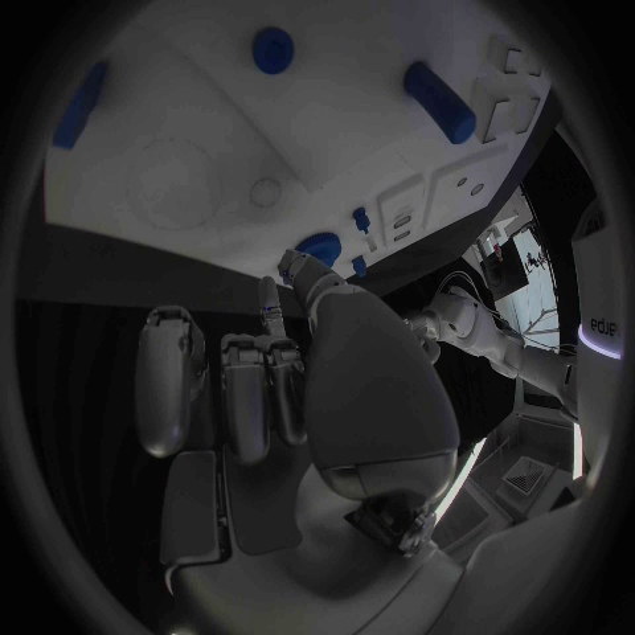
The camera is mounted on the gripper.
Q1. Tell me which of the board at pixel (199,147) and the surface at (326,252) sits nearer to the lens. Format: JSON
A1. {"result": "board at pixel (199,147)"}

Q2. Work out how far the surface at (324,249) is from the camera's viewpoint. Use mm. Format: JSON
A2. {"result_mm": 192}

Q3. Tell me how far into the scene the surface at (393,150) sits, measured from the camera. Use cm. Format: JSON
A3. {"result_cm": 10.4}

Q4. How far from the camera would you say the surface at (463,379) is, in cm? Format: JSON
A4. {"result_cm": 95.1}

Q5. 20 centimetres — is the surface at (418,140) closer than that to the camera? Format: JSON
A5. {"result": true}

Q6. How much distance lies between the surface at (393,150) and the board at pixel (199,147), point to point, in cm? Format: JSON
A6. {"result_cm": 13.1}

